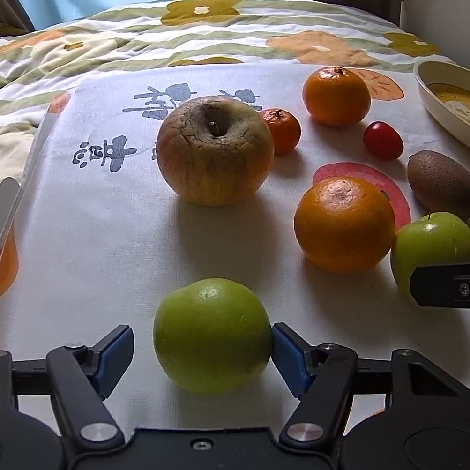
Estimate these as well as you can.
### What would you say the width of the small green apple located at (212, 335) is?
Something like 4.7 cm.

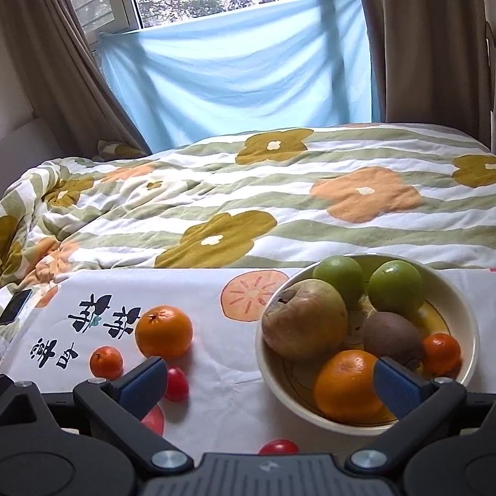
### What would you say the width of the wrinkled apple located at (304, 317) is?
Something like 7.3 cm.

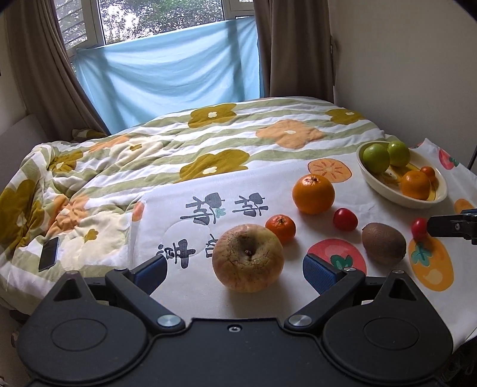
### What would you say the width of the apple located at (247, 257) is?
Something like 6.9 cm.

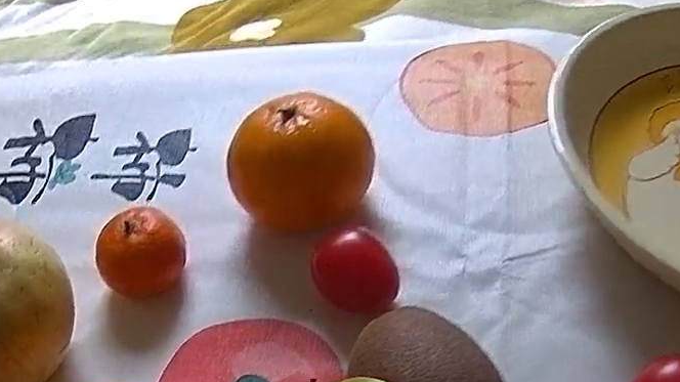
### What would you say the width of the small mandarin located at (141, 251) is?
Something like 3.9 cm.

